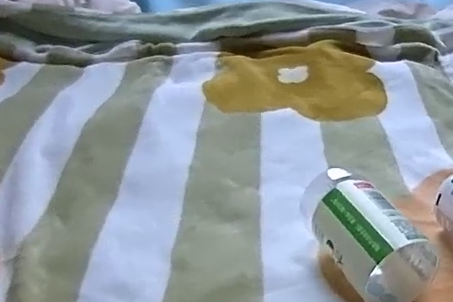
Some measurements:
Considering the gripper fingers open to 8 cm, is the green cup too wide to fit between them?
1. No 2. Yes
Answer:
1.
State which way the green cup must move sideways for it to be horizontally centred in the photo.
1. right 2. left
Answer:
2.
